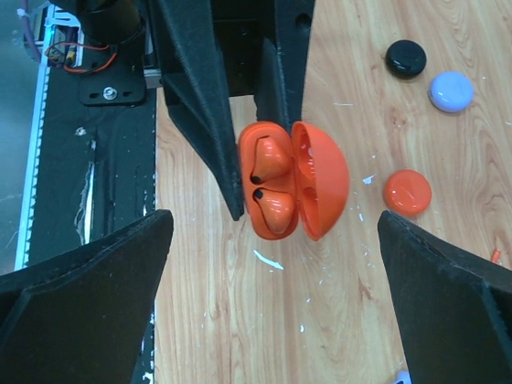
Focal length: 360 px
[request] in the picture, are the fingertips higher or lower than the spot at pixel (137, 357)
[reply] higher
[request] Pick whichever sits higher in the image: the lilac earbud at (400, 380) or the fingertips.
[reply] the fingertips
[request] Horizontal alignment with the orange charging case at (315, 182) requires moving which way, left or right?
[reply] right
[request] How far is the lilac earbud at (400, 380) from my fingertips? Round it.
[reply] around 26cm
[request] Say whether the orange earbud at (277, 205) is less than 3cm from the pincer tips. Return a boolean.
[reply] true
